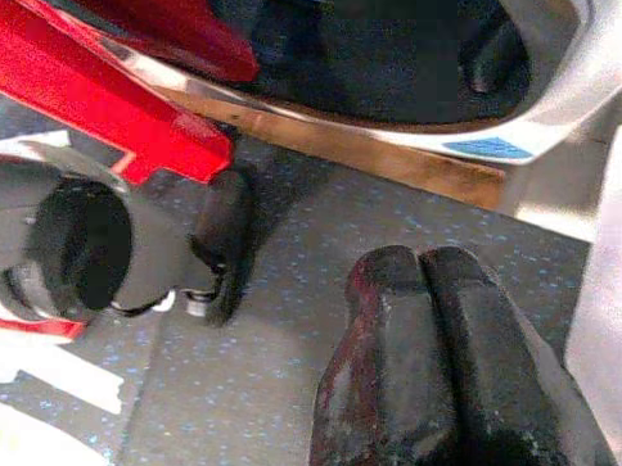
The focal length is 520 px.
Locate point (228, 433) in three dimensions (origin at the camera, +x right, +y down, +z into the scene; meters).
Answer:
(-0.102, 0.248, 0.641)

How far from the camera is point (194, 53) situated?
1.777ft

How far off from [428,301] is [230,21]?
56.2 cm

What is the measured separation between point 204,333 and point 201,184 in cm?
19.0

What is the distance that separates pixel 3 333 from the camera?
698mm

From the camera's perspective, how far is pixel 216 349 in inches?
25.63

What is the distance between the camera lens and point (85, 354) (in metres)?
0.681

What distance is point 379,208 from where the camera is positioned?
0.627 metres

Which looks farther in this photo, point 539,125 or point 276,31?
point 276,31

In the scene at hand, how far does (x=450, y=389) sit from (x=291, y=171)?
0.601 metres

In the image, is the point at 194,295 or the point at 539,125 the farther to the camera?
the point at 194,295

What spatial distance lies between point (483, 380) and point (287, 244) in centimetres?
58.8

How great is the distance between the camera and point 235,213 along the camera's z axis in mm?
657

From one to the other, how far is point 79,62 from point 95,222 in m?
0.205

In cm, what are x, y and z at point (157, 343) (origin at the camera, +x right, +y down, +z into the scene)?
(-19.5, 14.1, 66.5)

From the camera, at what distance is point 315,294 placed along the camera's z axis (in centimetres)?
63.3

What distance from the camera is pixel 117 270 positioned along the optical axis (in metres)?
0.321

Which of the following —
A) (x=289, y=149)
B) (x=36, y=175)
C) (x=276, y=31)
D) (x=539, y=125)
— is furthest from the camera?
(x=289, y=149)

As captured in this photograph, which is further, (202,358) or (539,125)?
(202,358)

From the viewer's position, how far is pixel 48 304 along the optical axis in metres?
0.279

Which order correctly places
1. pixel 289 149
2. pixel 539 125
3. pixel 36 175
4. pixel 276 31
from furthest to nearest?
pixel 289 149, pixel 276 31, pixel 539 125, pixel 36 175

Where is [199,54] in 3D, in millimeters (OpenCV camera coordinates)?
(-115, -186, 546)

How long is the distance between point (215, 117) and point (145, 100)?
0.743 ft
